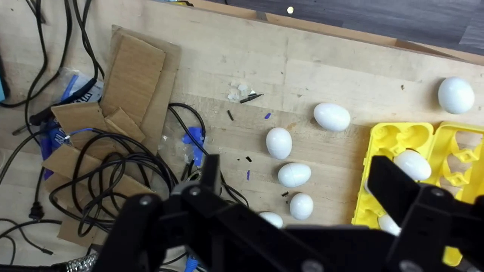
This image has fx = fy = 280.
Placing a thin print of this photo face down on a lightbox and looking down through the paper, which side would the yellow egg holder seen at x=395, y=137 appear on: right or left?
Left.
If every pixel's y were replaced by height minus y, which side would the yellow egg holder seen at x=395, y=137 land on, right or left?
Right.
